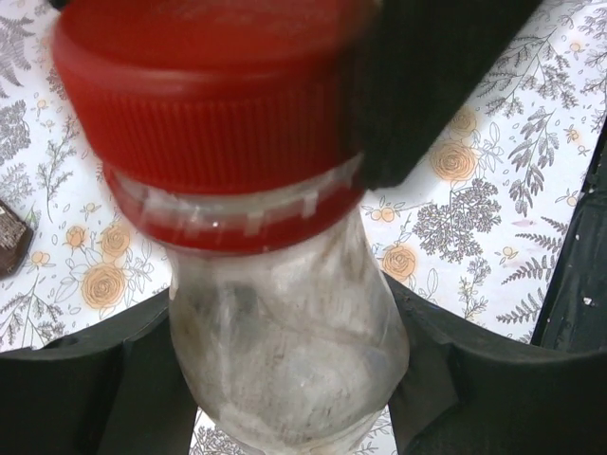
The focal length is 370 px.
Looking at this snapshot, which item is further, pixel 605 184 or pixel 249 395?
pixel 605 184

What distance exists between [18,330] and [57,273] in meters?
0.056

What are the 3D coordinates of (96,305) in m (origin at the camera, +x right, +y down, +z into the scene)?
(-0.172, 0.064, 0.318)

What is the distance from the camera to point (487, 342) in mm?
76

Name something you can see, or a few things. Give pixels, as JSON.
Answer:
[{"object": "red cap", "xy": [205, 104]}, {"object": "clear bottle", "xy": [285, 352]}]

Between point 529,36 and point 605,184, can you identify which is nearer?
point 605,184

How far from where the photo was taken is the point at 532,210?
313 mm

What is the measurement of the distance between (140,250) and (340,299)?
0.288 meters

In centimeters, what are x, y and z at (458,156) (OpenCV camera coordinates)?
(14.5, -6.6, 33.1)

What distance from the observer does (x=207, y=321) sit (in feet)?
0.266

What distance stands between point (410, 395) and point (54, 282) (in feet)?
1.102

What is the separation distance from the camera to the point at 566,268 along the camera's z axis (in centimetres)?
30.1

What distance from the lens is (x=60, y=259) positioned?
332 mm

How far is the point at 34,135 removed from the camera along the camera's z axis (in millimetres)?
371

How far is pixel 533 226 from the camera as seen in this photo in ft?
1.015

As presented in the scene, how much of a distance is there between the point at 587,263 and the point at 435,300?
5.12 inches

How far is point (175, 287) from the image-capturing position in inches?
3.43
